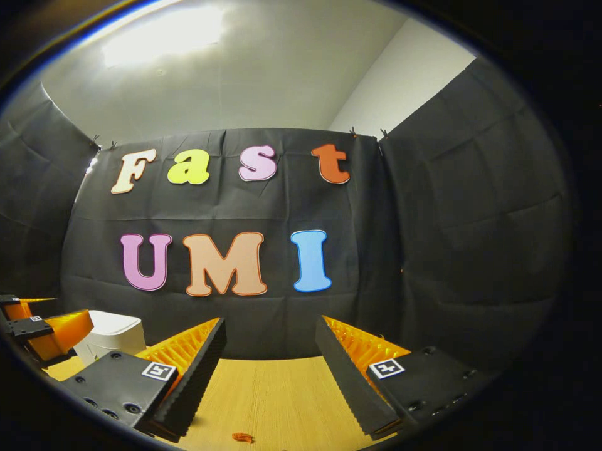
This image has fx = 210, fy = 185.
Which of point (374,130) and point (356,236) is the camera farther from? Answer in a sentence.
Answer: Out of point (374,130) and point (356,236), the one further from the camera is point (374,130).
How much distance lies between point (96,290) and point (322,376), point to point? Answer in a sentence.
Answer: The actual distance between point (96,290) and point (322,376) is close to 1.108 m.
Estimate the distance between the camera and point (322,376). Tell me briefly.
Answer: The z-distance from the camera to point (322,376) is 0.562 m.
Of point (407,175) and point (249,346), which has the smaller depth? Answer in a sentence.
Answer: From the camera's viewpoint, the closer of point (407,175) and point (249,346) is point (249,346).
